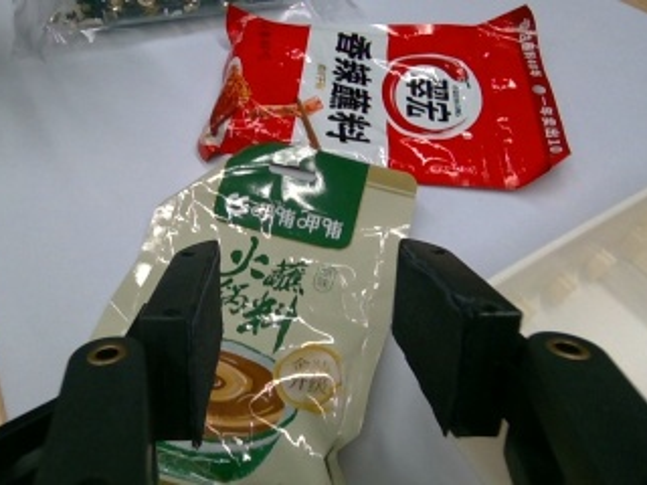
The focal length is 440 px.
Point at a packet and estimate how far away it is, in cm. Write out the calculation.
Pixel: (425, 95)
Opposite edges: (217, 100), (552, 97)
Apparent size = sqrt((552 - 217)^2 + (100 - 97)^2) = 335 px
Real size ≈ 20.8 cm
Distance from the camera = focal length * real size / apparent size = 440 * 20.8 / 335 = 27.3 cm
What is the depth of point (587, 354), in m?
0.065
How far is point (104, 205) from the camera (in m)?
0.250
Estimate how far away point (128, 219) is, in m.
0.244
